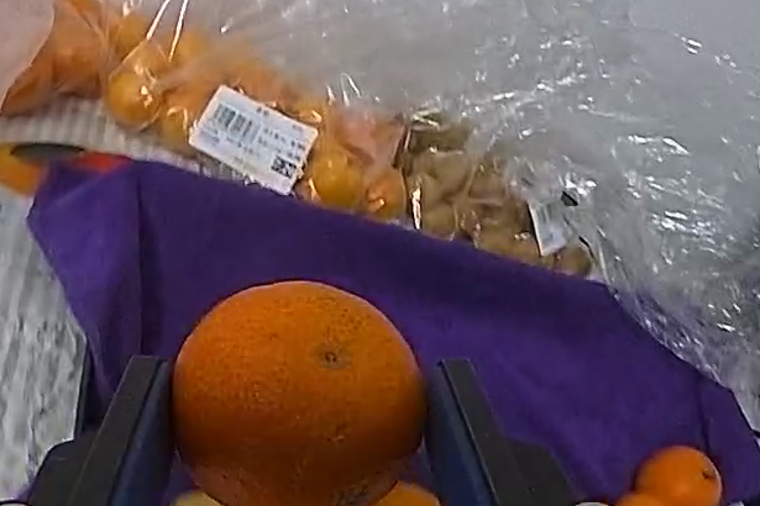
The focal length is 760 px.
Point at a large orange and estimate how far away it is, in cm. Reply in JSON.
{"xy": [300, 402], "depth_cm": 10.6}
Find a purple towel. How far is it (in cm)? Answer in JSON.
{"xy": [560, 316], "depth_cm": 37.4}
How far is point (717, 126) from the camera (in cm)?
36.7
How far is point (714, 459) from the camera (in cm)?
33.2
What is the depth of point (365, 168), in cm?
39.3
